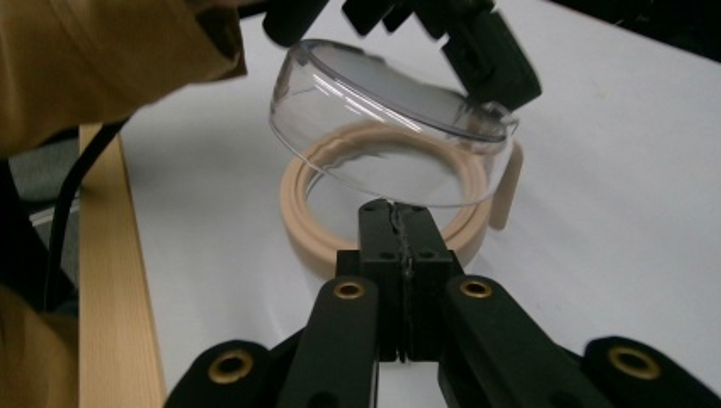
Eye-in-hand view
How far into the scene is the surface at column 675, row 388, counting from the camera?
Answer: Roughly 4.9 centimeters
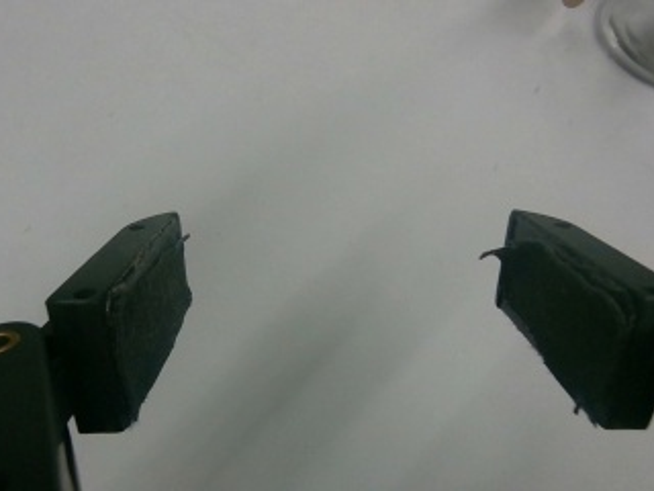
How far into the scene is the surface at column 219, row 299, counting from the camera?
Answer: Roughly 16.4 centimeters
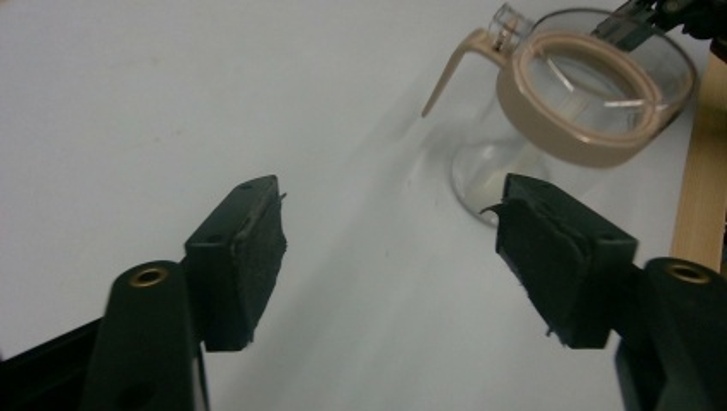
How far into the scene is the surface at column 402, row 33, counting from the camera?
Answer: Roughly 33.3 centimeters
